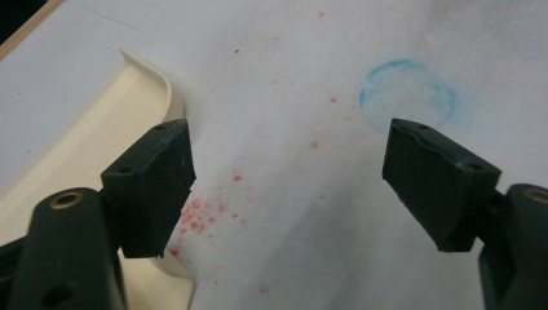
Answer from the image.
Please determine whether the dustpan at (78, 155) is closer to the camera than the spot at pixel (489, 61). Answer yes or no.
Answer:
No
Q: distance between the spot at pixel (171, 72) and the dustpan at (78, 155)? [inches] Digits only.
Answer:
3.5
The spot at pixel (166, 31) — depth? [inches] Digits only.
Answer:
9.3
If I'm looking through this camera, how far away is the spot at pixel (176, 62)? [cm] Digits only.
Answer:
21.5
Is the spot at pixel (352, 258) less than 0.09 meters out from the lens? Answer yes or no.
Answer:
No
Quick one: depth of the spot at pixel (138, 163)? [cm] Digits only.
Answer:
7.7
